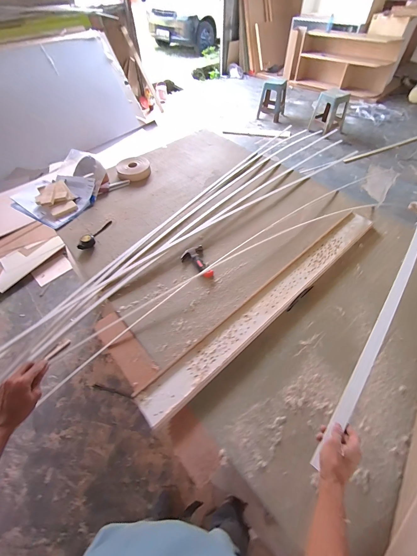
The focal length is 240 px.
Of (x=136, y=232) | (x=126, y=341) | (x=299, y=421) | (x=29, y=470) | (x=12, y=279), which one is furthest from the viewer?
(x=12, y=279)

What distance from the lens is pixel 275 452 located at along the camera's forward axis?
1.962 ft

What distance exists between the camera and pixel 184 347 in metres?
0.75

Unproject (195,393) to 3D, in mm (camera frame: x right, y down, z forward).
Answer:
(-36, 321, 670)

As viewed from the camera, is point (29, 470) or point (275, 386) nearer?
point (275, 386)

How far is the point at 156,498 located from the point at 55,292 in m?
1.57

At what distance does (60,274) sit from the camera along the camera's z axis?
78.03 inches

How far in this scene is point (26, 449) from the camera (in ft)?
4.32

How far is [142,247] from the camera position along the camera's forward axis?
39.27 inches

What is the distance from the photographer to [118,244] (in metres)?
1.08

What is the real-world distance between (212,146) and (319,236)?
3.135 ft

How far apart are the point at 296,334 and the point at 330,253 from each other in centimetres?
39.3

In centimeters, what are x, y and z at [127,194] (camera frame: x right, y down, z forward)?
(-42.6, -44.0, 126.5)

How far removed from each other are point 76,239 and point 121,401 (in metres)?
0.95

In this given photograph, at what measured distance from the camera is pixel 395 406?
0.65 m

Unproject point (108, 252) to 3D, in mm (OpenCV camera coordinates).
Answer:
(-440, -114, 1060)

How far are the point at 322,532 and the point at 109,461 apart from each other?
121.7cm

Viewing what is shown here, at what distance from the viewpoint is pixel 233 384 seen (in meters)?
0.69

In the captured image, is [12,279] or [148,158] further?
[12,279]

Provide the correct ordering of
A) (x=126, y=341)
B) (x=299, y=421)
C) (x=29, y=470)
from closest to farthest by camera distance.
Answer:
(x=299, y=421) < (x=126, y=341) < (x=29, y=470)

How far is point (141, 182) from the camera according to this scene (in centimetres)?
134.3

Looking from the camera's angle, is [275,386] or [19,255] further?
[19,255]

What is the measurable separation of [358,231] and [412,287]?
302 millimetres
